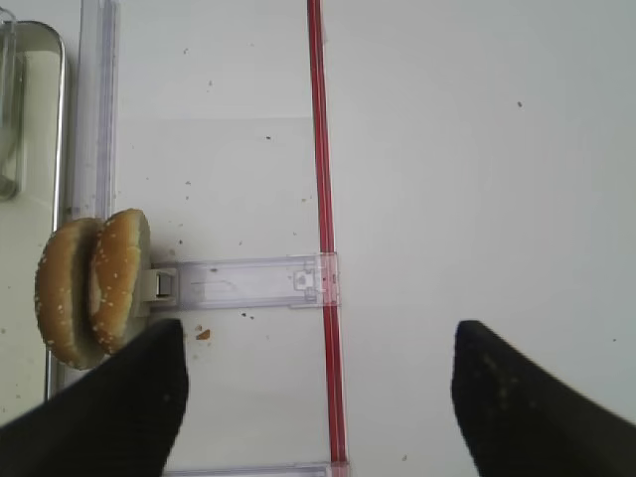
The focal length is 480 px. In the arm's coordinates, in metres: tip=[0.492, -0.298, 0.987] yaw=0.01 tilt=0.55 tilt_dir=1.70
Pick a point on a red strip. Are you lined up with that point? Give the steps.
Red strip: at (332, 328)
Going straight down, the gripper lands at: (339, 324)
Gap right in the image ≈ -0.005 m
Gap up in the image ≈ -0.003 m
Image right, in the arm's axes = (cos(yaw), sin(yaw)) = (cos(0.01), sin(0.01)) = (1.000, 0.010)
Image up, in the arm's axes = (-sin(yaw), cos(yaw)) = (-0.010, 1.000)
Move = gap right × image right + gap up × image up = -0.005 × (1.000, 0.010) + (-0.003) × (-0.010, 1.000) = (-0.005, -0.003) m
New position = tip + move = (0.492, -0.298) + (-0.005, -0.003) = (0.487, -0.301) m
Distance to move = √((-0.005)² + (-0.003)²) = 0.006 m
Lined up (within 0.02 m)? 0.006 < 0.02, so yes
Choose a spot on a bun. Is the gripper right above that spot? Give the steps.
Bun: at (63, 267)
Going straight down, the gripper lands at: (339, 324)
Gap right in the image ≈ -0.143 m
Gap up in the image ≈ 0.031 m
Image right, in the arm's axes = (cos(yaw), sin(yaw)) = (cos(0.01), sin(0.01)) = (1.000, 0.010)
Image up, in the arm's axes = (-sin(yaw), cos(yaw)) = (-0.010, 1.000)
Move = gap right × image right + gap up × image up = -0.143 × (1.000, 0.010) + 0.031 × (-0.010, 1.000) = (-0.143, 0.030) m
New position = tip + move = (0.492, -0.298) + (-0.143, 0.030) = (0.349, -0.268) m
Distance to move = √((-0.143)² + 0.030²) = 0.146 m
Lined up (within 0.02 m)? 0.146 ≥ 0.02, so no
